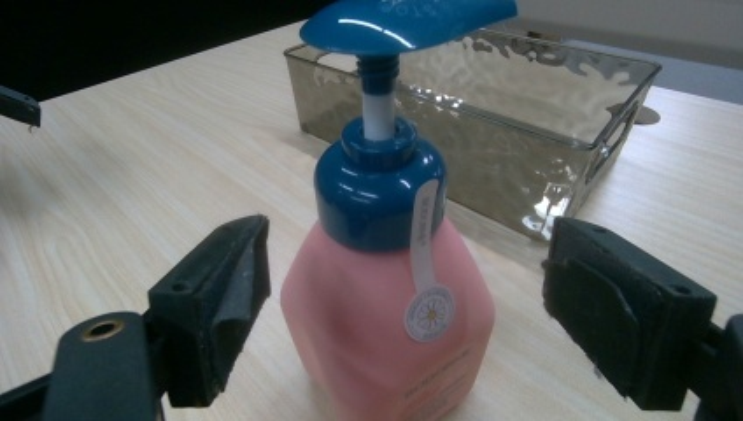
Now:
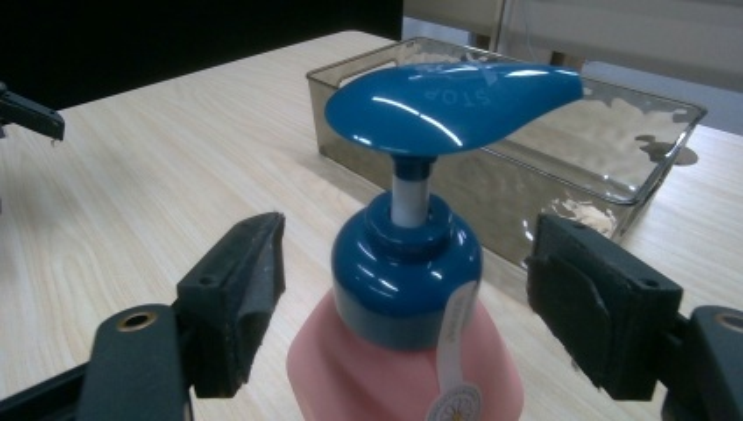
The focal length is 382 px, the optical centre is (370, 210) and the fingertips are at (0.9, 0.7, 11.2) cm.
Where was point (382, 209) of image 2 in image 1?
[356, 130]
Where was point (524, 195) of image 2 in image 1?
[495, 151]
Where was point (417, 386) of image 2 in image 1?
[395, 287]
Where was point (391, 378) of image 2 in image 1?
[373, 281]
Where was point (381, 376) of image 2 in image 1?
[364, 280]
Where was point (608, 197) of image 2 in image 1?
[569, 144]
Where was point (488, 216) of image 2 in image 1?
[464, 175]
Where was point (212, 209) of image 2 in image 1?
[200, 187]
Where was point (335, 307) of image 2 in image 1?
[321, 230]
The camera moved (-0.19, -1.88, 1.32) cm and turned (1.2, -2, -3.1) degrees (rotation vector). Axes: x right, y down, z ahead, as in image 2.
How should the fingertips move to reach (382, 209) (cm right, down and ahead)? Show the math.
Same point in image 1: (356, 130)
Lens distortion: small
Corrected for the turn = (356, 130) rotated by (-1.2, 2, 3.1) degrees = (373, 138)
Shift in y = 138 − 209 = -71 px
Pixels from centre = 138 − 210 = -72 px
Depth = (focal length × move down − pixels from centre × move ahead) ÷ shift = (382 × (-1.88) − (-72) × 1.32) ÷ (-71) = (-718.16 − (-95.04)) ÷ (-71) = -623.12 ÷ (-71) = 8.8 cm
Right of the camera = (x − centre x) × depth ÷ focal length = (382 − 370) × 8.8 ÷ 382 = 0.3 cm
Down from the camera = (y − centre y) × depth ÷ focal length = (209 − 210) × 8.8 ÷ 382 = 0.0 cm
From the fingertips = (right, down, depth) − fingertips = (0.3, 0.0, 8.8) − (0.9, 0.7, 11.2) = (-0.6, -0.7, -2.4) cm
Between the fingers? maybe
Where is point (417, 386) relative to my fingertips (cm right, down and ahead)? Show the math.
Same point in image 1: (395, 287)
Lens distortion: small
Corrected for the turn = (395, 287) rotated by (-1.2, 2, 3.1) degrees = (404, 297)
Shift in y = 297 − 386 = -89 px
Pixels from centre = 297 − 210 = 87 px
Depth = (focal length × move down − pixels from centre × move ahead) ÷ shift = (382 × (-1.88) − 87 × 1.32) ÷ (-89) = (-718.16 − 114.84) ÷ (-89) = -833 ÷ (-89) = 9.4 cm
Right of the camera = (x − centre x) × depth ÷ focal length = (417 − 370) × 9.4 ÷ 382 = 1.2 cm
Down from the camera = (y − centre y) × depth ÷ focal length = (386 − 210) × 9.4 ÷ 382 = 4.3 cm
From the fingertips = (right, down, depth) − fingertips = (1.2, 4.3, 9.4) − (0.9, 0.7, 11.2) = (0.3, 3.6, -1.8) cm
Between the fingers? no
